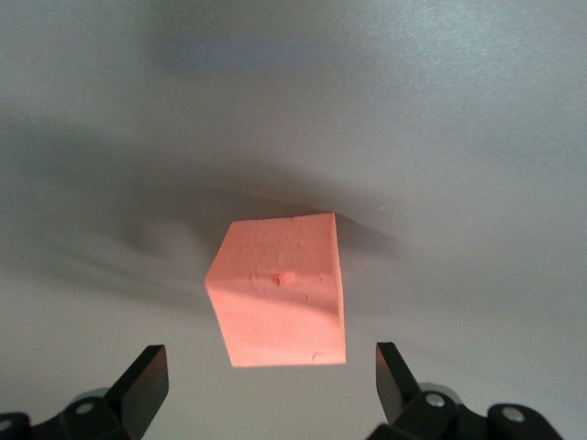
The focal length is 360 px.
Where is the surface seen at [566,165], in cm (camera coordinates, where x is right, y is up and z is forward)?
(14.2, 2.9, 18.5)

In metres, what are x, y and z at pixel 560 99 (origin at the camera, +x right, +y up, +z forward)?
(0.128, 0.059, 0.170)

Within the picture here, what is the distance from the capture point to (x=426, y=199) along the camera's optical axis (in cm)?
20.1

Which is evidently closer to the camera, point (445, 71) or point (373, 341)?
point (445, 71)

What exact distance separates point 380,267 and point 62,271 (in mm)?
223

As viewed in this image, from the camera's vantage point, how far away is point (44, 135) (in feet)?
0.664

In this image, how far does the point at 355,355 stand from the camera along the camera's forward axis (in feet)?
0.882

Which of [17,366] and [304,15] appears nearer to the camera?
[304,15]

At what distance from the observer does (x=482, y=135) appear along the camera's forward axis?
18.1 cm

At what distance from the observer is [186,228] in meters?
0.225

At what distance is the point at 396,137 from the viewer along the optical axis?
186 millimetres

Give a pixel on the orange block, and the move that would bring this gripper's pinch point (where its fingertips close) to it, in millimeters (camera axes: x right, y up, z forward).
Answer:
(280, 288), offset (4, 29, 1)

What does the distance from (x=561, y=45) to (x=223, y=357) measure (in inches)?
11.34

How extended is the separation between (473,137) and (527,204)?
5.3 cm

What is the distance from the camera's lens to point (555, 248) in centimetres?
21.0

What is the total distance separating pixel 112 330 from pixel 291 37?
252mm

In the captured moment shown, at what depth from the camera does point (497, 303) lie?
0.766 ft

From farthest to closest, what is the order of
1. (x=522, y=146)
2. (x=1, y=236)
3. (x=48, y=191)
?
(x=1, y=236) > (x=48, y=191) > (x=522, y=146)
